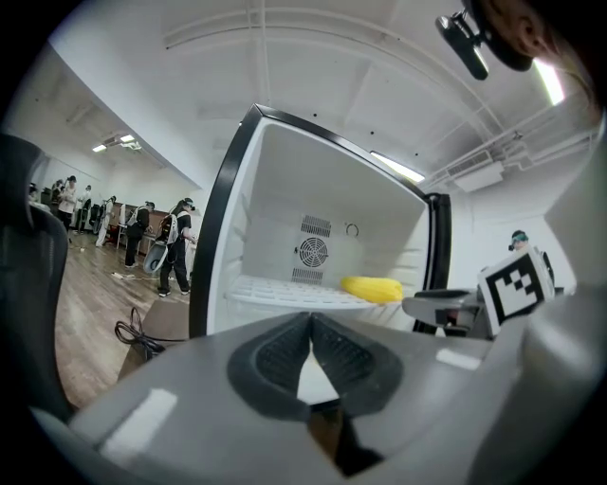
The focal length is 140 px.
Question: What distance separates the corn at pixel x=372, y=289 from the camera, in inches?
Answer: 10.5 in.

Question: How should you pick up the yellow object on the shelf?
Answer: Close your jaws gently around its middle and lift it clear of the shelf before pulling it out.

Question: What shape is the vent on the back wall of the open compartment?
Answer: The central vent is round, with slotted rectangular grilles above and below it.

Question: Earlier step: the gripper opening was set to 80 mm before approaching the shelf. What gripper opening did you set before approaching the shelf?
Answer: The gripper opening was set to 80 mm.

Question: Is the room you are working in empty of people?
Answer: No, several people are standing in the background.

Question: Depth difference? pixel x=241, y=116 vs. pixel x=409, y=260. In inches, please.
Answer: 69.0 in.

